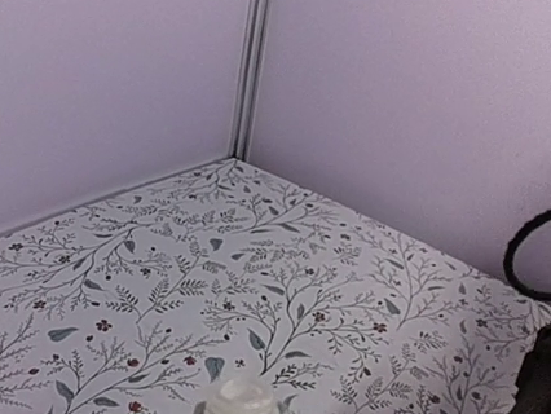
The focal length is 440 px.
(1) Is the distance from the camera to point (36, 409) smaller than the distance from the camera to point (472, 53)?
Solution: Yes.
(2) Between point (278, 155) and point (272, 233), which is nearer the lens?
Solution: Point (272, 233).
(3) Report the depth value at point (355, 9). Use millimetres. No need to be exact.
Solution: 729 millimeters.
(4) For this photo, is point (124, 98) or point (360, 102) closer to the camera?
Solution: Point (124, 98).
